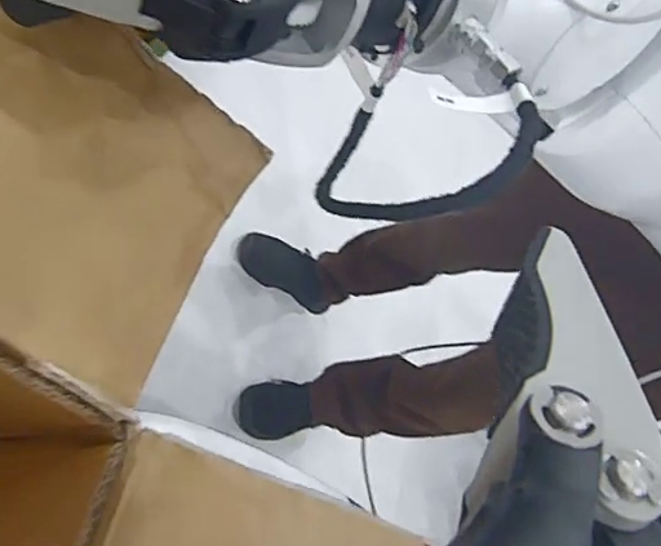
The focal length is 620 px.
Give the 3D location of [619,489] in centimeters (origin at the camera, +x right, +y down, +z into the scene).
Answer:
(3.6, 2.7, 8.7)

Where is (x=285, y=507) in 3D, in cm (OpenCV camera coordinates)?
(-1.6, 8.0, 22.0)

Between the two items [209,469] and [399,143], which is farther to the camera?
[399,143]

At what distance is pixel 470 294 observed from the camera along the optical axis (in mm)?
1874

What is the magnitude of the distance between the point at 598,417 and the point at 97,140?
0.18m

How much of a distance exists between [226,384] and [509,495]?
117.4 centimetres

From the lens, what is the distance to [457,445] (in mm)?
1681

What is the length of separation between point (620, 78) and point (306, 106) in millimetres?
1364

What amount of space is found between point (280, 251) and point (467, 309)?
740 millimetres

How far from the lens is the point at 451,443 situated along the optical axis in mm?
1664

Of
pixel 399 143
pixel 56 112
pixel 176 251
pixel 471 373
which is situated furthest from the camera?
pixel 399 143

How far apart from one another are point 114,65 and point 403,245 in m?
0.96

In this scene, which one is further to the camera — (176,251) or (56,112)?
(176,251)

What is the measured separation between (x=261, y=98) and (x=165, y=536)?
140.3 cm

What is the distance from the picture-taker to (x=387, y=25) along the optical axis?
0.756ft

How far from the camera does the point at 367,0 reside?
0.661ft

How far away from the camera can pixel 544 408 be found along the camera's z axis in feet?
0.29

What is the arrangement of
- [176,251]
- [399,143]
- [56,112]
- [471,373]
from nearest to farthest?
[56,112], [176,251], [471,373], [399,143]

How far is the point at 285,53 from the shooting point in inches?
8.21

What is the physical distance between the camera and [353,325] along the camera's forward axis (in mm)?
1501

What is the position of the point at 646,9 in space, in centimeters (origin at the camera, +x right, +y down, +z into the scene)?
(13.3, -11.1, 27.0)

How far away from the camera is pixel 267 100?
151.0cm
